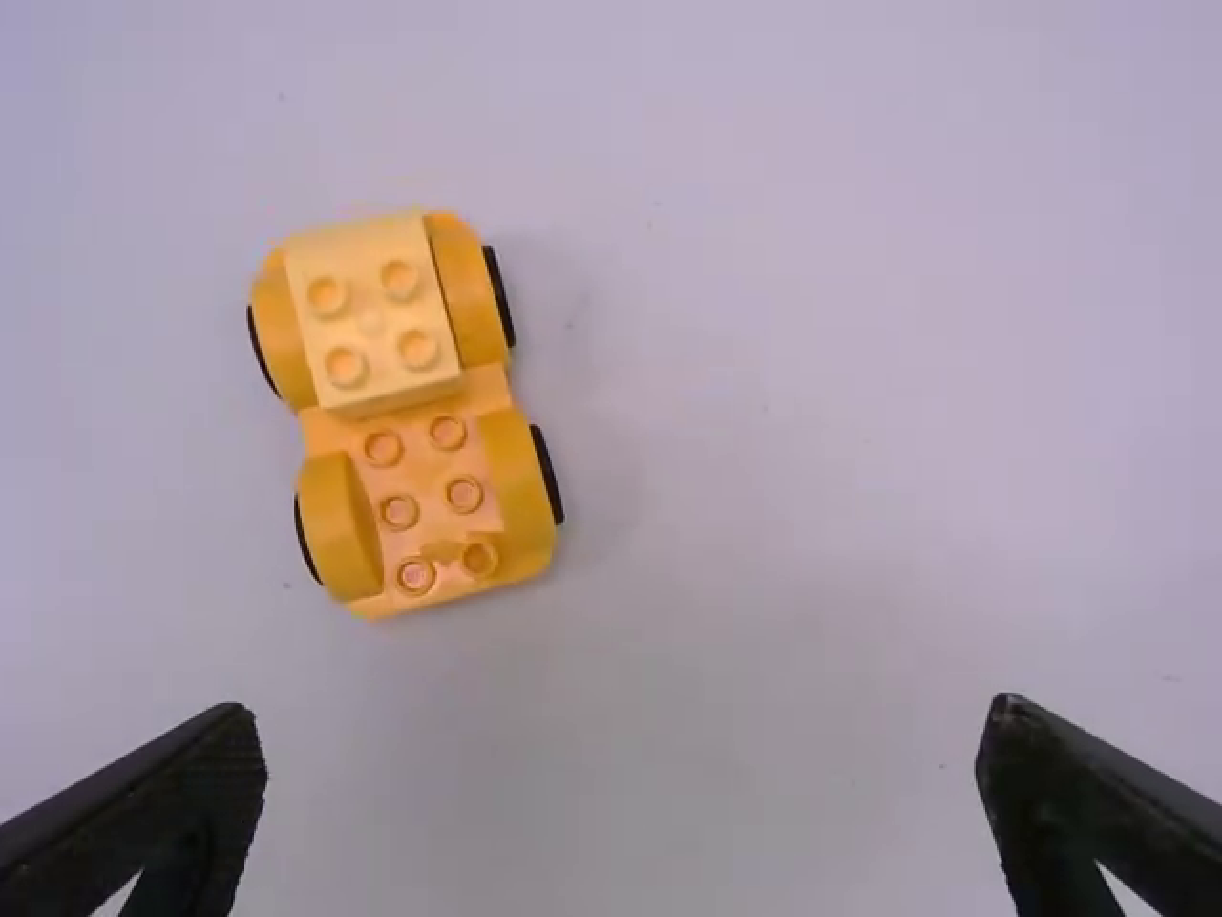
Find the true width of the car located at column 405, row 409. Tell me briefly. Around 0.051 m, I'd say.
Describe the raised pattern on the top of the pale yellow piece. round raised studs
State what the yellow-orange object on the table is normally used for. playing and building
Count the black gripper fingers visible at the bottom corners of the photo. two
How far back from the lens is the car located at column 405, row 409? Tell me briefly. 0.182 m from the camera.
